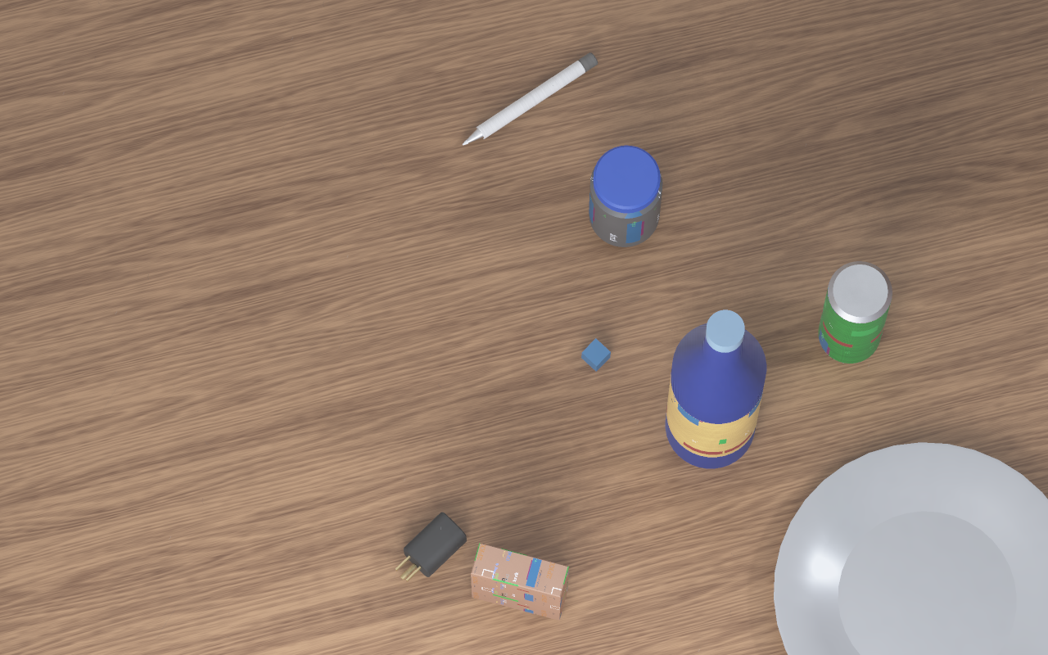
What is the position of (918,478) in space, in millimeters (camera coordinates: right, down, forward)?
(330, 126, 3872)

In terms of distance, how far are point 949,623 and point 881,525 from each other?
0.328 ft

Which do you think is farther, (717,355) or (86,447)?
(86,447)

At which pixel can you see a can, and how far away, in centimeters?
(855,312), 378.5 centimeters

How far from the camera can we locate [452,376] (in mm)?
3909

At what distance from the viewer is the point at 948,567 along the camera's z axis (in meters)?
3.86

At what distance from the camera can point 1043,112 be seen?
397.3 cm

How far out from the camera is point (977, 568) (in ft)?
12.66

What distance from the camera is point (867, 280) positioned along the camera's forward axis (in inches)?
149.31

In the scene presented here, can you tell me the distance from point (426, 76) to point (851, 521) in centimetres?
53.3

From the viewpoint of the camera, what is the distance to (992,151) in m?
3.96

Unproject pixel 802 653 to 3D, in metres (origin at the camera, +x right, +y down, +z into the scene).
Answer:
(0.230, 0.270, 3.825)

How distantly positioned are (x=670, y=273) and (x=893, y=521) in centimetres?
28.5

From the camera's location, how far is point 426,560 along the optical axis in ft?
12.58

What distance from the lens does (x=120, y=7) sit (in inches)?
157.39

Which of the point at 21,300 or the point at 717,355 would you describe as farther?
the point at 21,300

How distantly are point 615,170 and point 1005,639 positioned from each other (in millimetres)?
506

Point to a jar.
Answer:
(625, 196)
